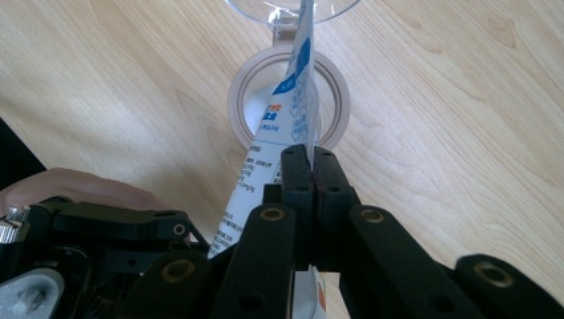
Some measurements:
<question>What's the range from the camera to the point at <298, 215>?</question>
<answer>approx. 0.082 m</answer>
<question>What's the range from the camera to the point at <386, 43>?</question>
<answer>approx. 0.284 m</answer>
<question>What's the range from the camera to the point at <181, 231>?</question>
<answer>approx. 0.115 m</answer>
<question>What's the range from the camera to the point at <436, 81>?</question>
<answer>approx. 0.286 m</answer>
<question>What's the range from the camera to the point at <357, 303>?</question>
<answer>approx. 0.069 m</answer>
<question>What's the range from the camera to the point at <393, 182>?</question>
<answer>approx. 0.283 m</answer>
